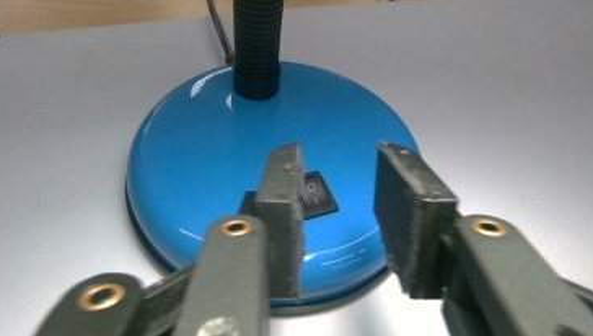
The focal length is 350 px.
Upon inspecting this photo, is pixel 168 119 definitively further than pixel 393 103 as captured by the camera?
No

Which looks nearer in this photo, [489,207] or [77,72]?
[489,207]

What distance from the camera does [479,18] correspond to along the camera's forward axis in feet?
1.10

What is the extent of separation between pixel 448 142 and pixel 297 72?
10.0 cm

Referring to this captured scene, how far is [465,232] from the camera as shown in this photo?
0.07 m

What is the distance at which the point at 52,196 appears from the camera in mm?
161

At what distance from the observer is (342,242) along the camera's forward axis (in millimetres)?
134

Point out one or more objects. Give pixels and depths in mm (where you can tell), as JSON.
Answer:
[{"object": "cord", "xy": [217, 22]}, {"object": "black rocker switch", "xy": [313, 194], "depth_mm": 142}]

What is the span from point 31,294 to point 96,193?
4.8 cm

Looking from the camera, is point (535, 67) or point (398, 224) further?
point (535, 67)

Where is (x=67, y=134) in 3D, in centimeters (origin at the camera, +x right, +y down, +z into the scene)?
(-12.0, -1.8, 18.6)

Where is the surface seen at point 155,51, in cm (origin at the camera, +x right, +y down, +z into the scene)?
(-9.7, -8.0, 24.3)

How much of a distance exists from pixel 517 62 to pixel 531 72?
0.01m

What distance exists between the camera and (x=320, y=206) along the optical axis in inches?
5.50

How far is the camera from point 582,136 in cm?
22.9

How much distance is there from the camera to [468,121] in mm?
226

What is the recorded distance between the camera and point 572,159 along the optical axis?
0.21 meters

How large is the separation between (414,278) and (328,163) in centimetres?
8.3
